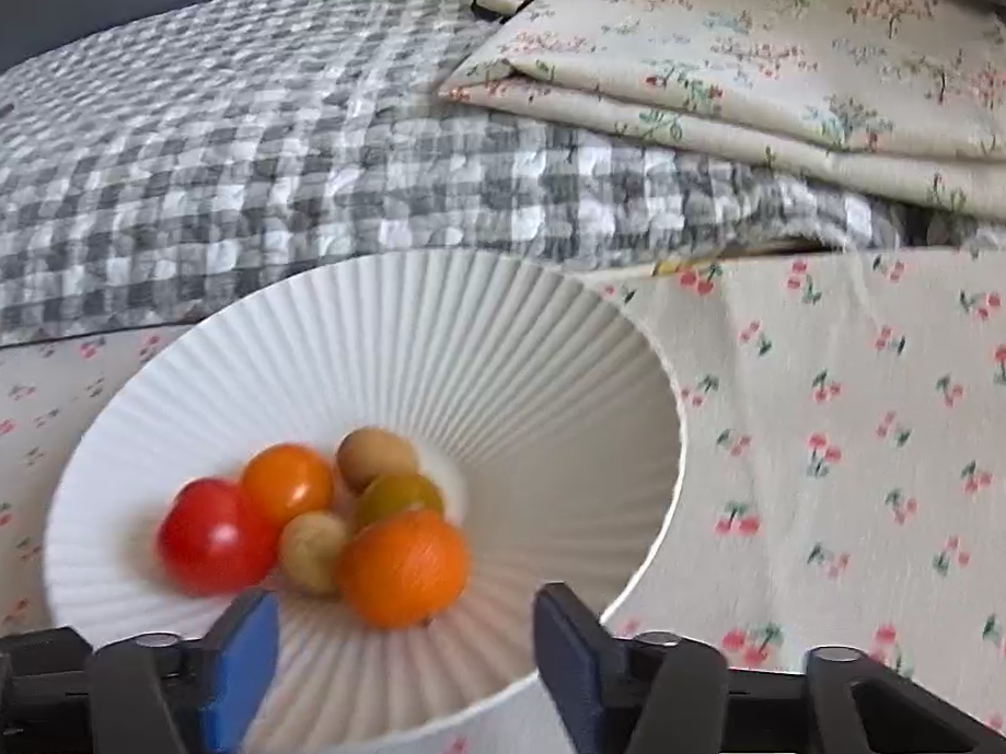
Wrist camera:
Prompt: Which side edge, right or left, could the cherry-print cloth at pixel (993, 473) reach only after the longer sideways trip?
Response: Left.

Prompt: Before grasping, the arm should get the cherry-print cloth at pixel (993, 473) into the image centre. Should the camera yaw right or left?
Response: Right.

